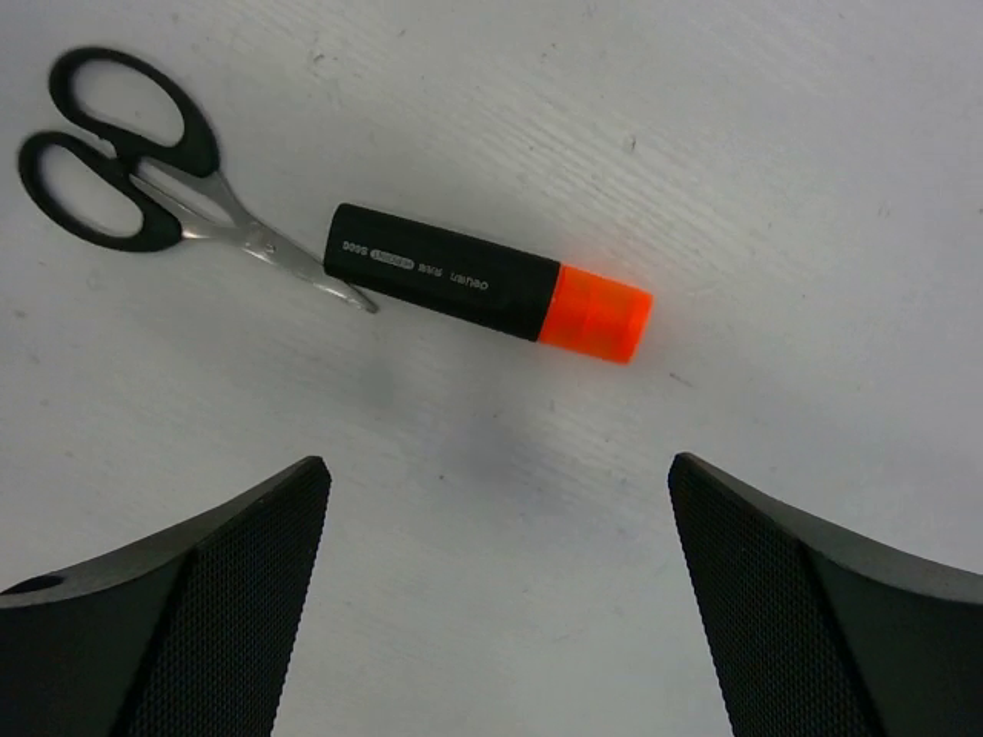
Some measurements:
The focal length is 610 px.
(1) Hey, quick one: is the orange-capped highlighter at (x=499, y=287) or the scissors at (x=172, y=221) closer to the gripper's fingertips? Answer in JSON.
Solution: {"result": "orange-capped highlighter"}
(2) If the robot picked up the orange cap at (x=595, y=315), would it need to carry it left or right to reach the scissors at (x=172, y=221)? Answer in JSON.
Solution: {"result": "left"}
